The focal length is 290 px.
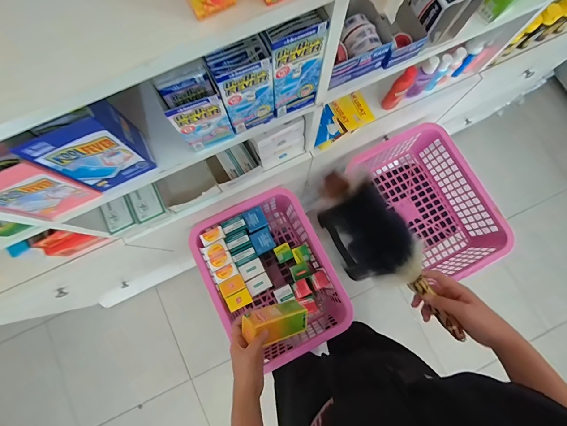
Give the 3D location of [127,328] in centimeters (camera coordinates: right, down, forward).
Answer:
(-69.3, 51.1, 129.5)

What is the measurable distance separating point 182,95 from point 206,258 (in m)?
0.459

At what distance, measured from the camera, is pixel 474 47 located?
65.3 cm

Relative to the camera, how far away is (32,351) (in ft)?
4.104

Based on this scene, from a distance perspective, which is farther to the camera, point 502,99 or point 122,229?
point 502,99

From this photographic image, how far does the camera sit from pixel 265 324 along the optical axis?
1.646 feet

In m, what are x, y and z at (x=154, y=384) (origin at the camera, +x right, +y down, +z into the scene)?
(-0.551, 0.735, 1.245)

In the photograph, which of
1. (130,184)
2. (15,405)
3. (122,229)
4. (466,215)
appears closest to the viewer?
(130,184)

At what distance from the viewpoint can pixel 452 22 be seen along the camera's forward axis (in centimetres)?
47.1

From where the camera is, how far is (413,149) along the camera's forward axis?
934 millimetres

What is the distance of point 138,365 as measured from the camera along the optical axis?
1.271 metres

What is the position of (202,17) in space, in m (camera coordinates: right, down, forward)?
(-0.076, -0.185, 0.275)

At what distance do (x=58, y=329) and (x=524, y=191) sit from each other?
243.9 cm

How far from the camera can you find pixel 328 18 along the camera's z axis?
1.100 feet

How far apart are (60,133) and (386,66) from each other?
494mm

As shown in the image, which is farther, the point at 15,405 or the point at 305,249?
the point at 15,405

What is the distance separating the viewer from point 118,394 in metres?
1.256

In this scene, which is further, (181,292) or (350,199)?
(181,292)

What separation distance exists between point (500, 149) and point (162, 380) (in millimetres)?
2003

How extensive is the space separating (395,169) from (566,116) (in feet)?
3.833

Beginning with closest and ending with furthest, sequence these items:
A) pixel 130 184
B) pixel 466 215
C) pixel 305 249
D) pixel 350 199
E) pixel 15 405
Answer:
pixel 350 199
pixel 130 184
pixel 305 249
pixel 466 215
pixel 15 405

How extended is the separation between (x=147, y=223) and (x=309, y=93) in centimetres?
45.4

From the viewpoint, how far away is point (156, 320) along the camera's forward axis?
4.184ft
